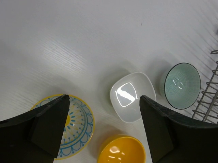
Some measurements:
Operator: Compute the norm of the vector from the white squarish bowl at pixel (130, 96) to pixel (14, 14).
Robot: 29.5 centimetres
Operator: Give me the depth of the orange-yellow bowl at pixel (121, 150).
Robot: 31.7 centimetres
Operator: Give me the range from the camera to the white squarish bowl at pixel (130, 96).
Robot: 32.8 centimetres
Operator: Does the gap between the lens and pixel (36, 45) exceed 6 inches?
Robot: yes
